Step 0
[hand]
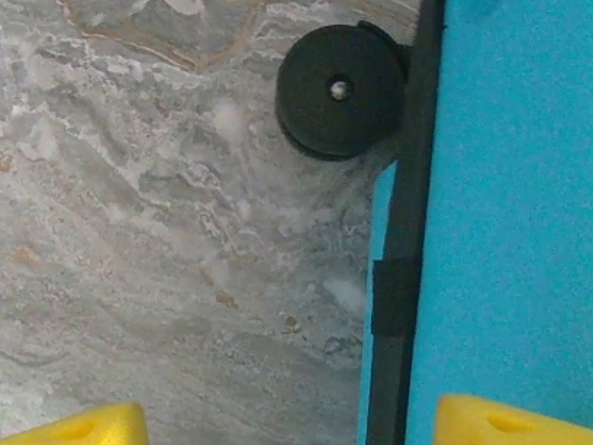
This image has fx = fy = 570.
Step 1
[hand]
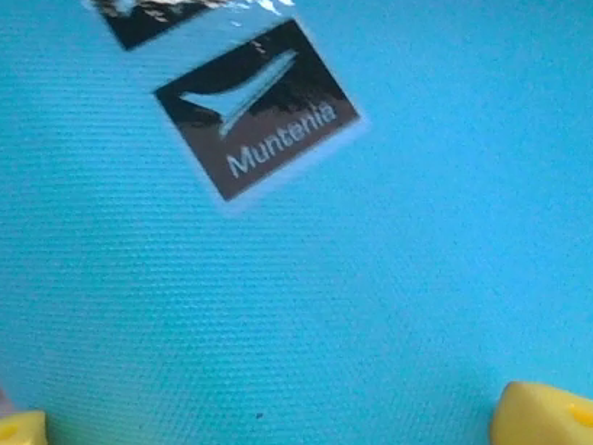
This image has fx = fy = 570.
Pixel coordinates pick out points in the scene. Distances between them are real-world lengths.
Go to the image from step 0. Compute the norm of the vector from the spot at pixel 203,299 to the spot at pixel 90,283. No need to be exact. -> Approx. 2 in
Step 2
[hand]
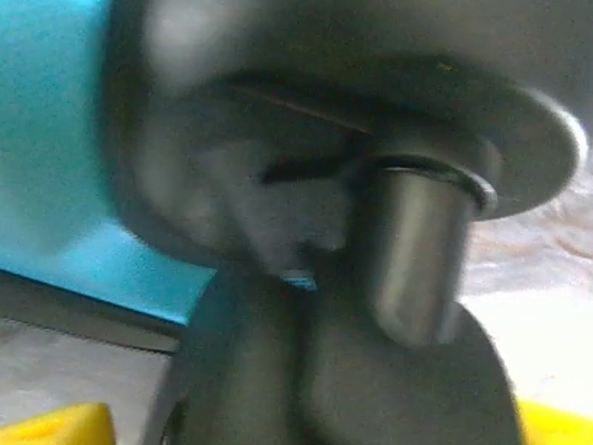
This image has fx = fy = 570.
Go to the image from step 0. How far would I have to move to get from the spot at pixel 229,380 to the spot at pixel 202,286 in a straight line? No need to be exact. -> Approx. 2 in
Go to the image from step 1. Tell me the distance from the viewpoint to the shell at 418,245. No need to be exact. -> Approx. 4 in
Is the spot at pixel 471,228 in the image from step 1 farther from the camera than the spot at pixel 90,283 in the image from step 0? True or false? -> False
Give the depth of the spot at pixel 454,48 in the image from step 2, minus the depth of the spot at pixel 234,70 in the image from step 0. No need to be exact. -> -9 in
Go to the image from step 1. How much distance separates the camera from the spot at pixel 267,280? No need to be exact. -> Approx. 4 in
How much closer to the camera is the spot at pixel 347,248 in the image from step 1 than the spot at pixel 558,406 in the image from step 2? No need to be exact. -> 7 in
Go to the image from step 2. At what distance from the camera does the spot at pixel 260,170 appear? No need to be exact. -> Approx. 3 in
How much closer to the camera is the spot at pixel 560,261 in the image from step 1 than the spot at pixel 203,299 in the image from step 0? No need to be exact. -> 6 in
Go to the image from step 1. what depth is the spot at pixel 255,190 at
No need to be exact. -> Approx. 4 in
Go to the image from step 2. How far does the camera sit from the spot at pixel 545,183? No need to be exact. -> Approx. 4 in
